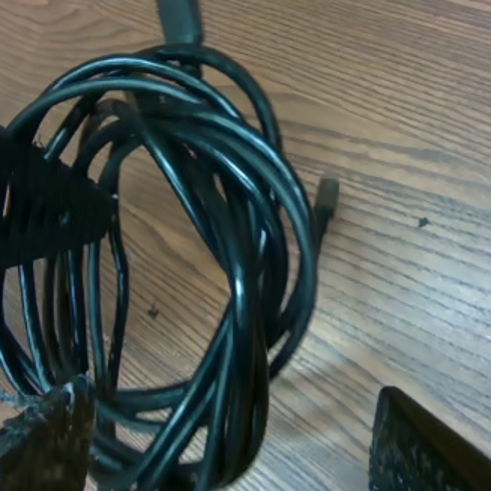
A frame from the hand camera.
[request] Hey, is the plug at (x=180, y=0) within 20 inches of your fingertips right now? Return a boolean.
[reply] true
